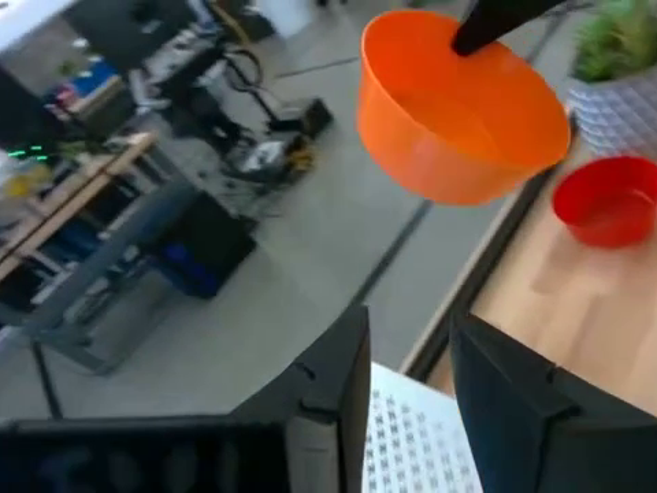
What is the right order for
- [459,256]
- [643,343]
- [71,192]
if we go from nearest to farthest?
[643,343] < [459,256] < [71,192]

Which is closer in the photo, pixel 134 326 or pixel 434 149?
pixel 434 149

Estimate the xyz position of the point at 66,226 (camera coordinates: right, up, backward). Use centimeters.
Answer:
(-151.1, 11.4, -272.3)

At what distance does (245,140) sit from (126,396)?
202.2cm

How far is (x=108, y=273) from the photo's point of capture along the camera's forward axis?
118.52 inches

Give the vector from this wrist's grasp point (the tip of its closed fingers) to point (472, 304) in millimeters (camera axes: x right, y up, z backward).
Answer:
(156, -51, -420)

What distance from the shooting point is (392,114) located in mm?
205

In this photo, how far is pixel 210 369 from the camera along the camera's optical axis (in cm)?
226.4

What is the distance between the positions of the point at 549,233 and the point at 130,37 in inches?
111.87

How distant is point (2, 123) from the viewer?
9.678ft

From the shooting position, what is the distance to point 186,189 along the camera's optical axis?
8.837ft

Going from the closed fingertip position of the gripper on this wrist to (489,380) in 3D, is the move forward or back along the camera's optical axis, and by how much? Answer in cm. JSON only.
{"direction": "back", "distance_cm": 3.1}

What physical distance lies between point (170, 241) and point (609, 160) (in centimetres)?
235.6

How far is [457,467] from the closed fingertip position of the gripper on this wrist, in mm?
220

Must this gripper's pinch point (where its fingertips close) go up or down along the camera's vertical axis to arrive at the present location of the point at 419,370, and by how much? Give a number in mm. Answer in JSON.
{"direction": "down", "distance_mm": 121}

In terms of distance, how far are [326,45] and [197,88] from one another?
208.7cm

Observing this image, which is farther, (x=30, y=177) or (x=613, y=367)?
(x=30, y=177)

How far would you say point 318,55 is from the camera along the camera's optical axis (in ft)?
14.707

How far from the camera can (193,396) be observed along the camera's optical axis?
7.173ft

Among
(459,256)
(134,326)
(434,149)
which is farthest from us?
(134,326)

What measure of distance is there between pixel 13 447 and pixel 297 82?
15.452 ft

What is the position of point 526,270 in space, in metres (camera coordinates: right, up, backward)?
(0.239, -0.029, -0.514)

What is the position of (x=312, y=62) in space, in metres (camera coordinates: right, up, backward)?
(-0.146, 1.831, -4.453)

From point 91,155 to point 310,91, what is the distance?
1.996m

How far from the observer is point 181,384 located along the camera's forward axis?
2.319 m

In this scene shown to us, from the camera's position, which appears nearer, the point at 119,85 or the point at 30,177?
the point at 30,177

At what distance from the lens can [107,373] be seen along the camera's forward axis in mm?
2840
